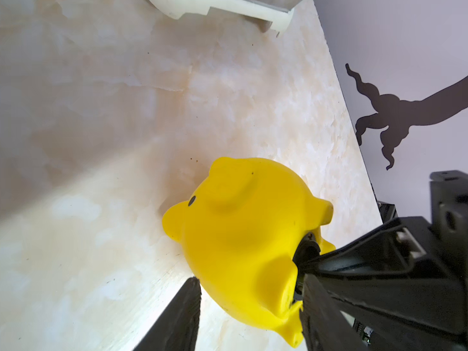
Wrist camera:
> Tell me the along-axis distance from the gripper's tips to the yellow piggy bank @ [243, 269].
0.018 m.
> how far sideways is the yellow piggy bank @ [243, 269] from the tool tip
0.003 m to the left.
